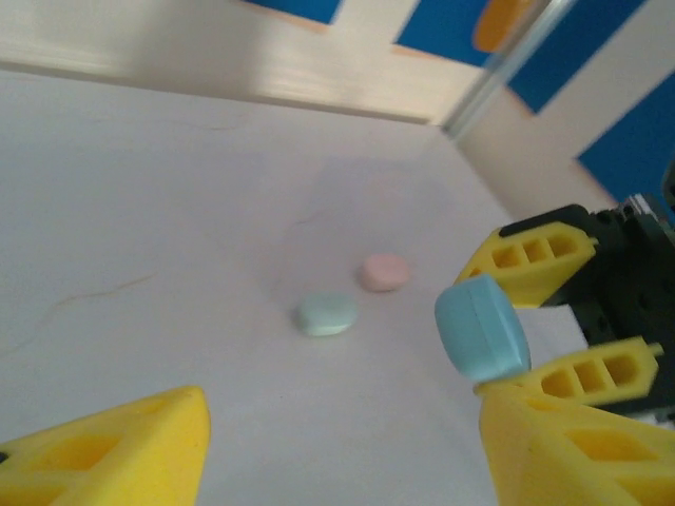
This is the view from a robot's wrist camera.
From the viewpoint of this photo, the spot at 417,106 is 82.5 cm away.
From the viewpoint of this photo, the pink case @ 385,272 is 48.2 cm away.
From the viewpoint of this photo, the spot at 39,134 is 40.6 cm away.
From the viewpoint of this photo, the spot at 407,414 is 40.6 cm away.
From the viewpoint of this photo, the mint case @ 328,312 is 40.9 cm away.
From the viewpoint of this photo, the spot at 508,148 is 83.3 cm away.
